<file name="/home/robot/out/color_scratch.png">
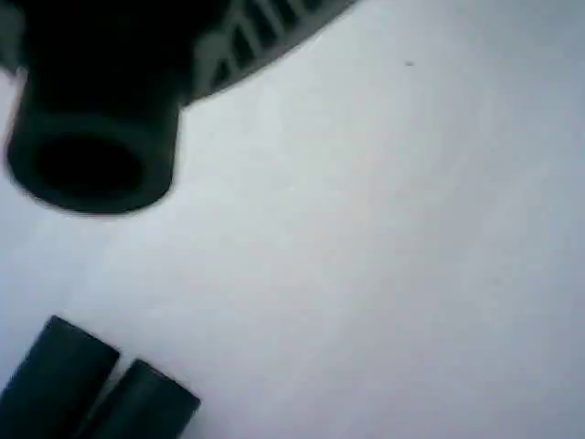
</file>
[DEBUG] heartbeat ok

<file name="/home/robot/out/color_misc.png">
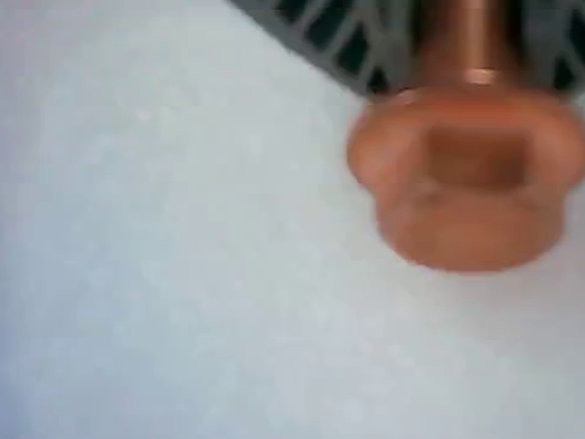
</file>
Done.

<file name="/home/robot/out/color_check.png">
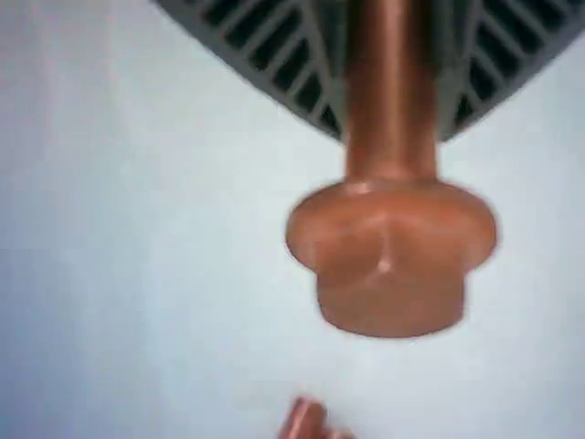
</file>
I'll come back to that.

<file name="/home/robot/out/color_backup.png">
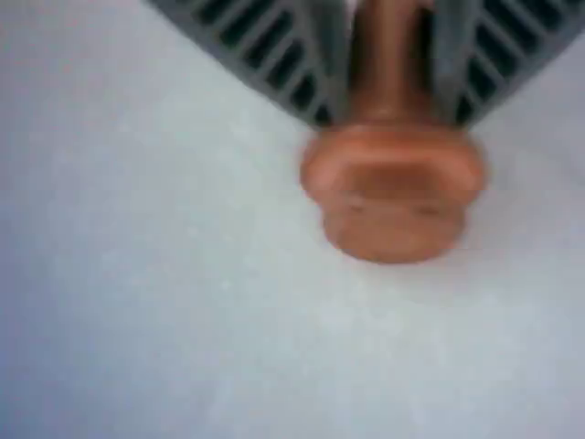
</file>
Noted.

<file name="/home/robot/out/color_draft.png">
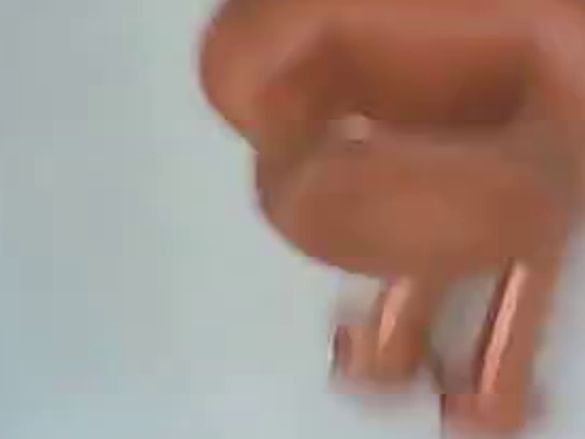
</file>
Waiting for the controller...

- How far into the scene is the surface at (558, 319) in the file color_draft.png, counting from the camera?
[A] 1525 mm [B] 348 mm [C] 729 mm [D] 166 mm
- [B] 348 mm
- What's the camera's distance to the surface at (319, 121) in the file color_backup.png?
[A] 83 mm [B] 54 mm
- [A] 83 mm
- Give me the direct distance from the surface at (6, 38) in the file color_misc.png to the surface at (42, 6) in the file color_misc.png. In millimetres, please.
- 12 mm.
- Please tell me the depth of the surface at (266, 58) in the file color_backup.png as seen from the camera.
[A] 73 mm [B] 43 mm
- [A] 73 mm
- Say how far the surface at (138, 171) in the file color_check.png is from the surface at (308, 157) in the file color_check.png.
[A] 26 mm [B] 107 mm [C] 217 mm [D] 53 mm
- [B] 107 mm
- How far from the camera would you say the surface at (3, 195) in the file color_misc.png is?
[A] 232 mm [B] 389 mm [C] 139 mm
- [C] 139 mm
